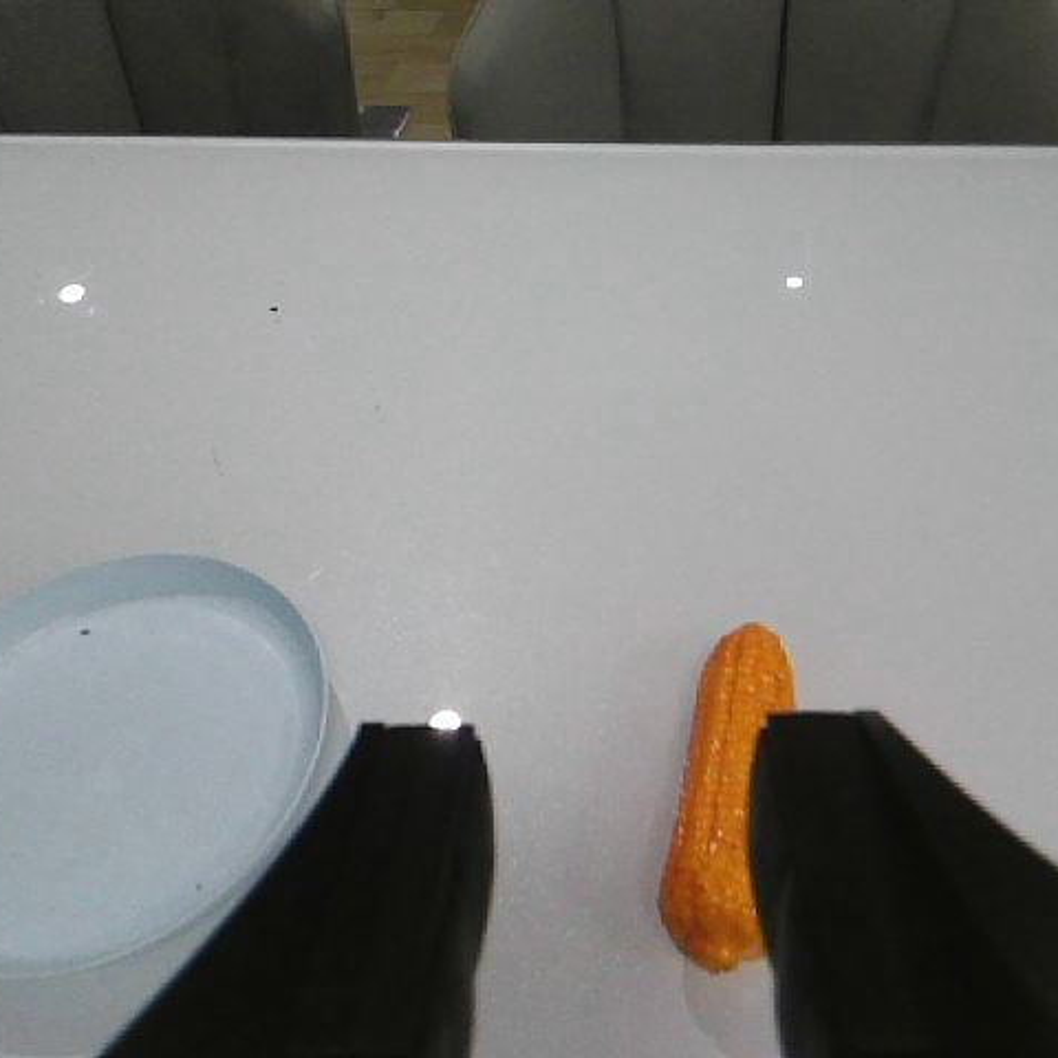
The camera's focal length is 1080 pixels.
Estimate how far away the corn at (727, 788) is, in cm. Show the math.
True size ≈ 13.4 cm
Edges: (706, 968), (747, 624)
Apparent size = √((747 - 706)² + (968 - 624)²) = 346 px
Depth = focal length · true size / apparent size = 1080 · 13.4 / 346 = 41.8 cm
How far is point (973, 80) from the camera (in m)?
0.782
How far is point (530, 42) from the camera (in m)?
0.815
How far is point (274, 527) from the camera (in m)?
0.535
